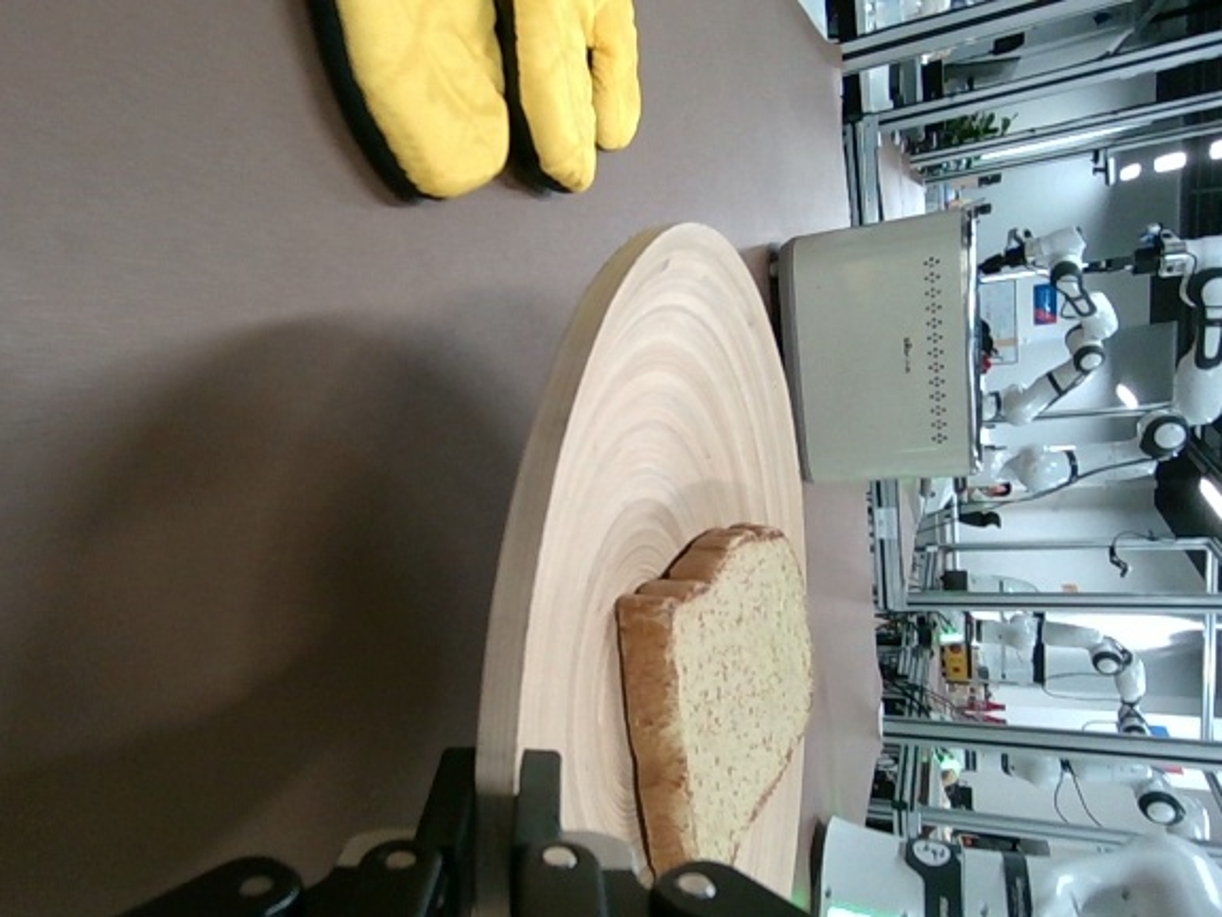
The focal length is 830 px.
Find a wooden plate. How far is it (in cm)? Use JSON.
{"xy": [662, 425], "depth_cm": 25.9}
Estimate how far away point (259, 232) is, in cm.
22.3
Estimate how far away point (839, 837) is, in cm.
94.3
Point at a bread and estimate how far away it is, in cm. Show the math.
Location: (716, 642)
Edge pixels: (702, 535), (737, 848)
Size in the image = √((737 - 702)² + (848 - 535)²) = 315 px
True size ≈ 10.8 cm
Depth = focal length · true size / size in the image = 830 · 10.8 / 315 = 28.5 cm
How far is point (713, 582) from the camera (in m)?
0.272
